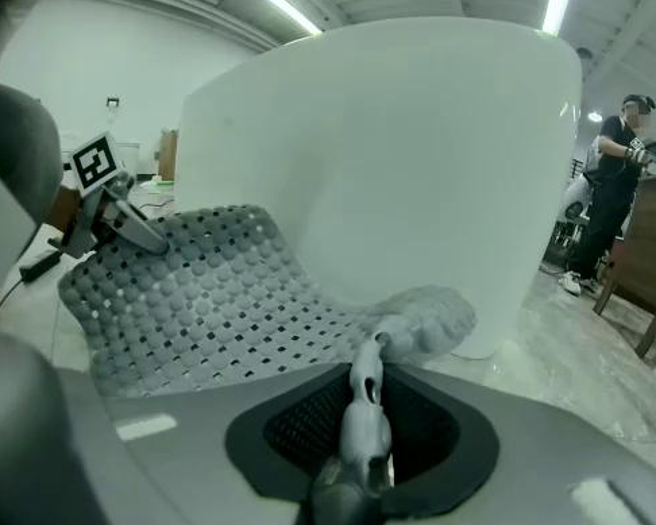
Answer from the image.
Q1. What is the direct line distance between the mat near column 201, row 285 and the bathtub near column 432, row 150?
1: 41 centimeters
2: 23 centimeters
3: 13 centimeters
4: 71 centimeters
A1. 1

Q2. Which has the larger distance to the camera, the point at column 512, row 138 or the point at column 486, row 343?
1: the point at column 486, row 343
2: the point at column 512, row 138
A2. 1

Q3. What's the camera's distance to the point at column 518, row 118?
1: 18 centimeters
2: 10 centimeters
3: 3 centimeters
4: 5 centimeters
A3. 1

Q4. camera to the mat near column 201, row 285 distance pls
1: 80 centimeters
2: 30 centimeters
3: 132 centimeters
4: 49 centimeters
A4. 2

